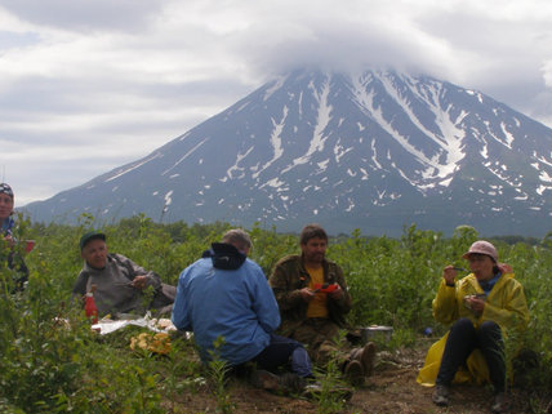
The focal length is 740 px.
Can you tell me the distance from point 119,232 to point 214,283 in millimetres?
5159

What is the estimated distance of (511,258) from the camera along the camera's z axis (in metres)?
9.86

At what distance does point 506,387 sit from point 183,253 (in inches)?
183

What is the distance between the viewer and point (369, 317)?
8.25 metres

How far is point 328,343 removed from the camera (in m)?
6.80

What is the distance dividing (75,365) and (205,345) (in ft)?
8.79

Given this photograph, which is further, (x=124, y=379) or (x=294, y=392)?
(x=294, y=392)

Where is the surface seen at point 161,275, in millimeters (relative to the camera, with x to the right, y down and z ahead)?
(-1386, 832, 8994)

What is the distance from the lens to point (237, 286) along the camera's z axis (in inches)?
240

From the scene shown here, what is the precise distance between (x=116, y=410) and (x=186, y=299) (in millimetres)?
2796

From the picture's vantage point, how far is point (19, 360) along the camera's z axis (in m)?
3.44

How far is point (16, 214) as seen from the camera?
149 inches

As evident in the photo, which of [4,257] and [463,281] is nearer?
[4,257]

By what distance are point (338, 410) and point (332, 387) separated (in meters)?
0.22

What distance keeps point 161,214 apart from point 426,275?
395cm

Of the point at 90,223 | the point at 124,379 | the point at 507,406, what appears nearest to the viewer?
the point at 124,379

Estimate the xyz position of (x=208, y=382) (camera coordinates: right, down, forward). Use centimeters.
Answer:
(-55, 141, 596)

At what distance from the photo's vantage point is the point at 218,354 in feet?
17.9

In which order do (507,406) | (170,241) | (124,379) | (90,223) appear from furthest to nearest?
(170,241), (90,223), (507,406), (124,379)

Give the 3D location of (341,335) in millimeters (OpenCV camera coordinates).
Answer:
(539, 1071, 6162)

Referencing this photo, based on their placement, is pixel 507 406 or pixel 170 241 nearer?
pixel 507 406

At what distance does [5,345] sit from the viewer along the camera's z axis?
3609 mm

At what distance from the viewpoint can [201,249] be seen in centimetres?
920
